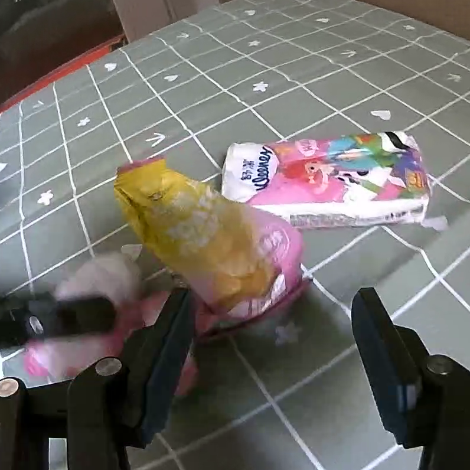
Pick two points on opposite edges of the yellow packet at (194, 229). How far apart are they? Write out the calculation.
Physical size ≈ 4.1 cm
Opposite edges: (163, 262), (224, 198)
Size in pixels = √((224 - 163)² + (262 - 198)²) = 88 px
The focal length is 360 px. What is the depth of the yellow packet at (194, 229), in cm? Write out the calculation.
Depth = focal length × physical size / size in pixels = 360 × 4.1 / 88 = 16.8 cm
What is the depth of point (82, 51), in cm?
127.5
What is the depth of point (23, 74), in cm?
123.5
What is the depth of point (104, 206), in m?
0.227
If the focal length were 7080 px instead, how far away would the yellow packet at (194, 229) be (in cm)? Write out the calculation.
Depth = focal length × physical size / size in pixels = 7080 × 4.1 / 88 = 329.9 cm
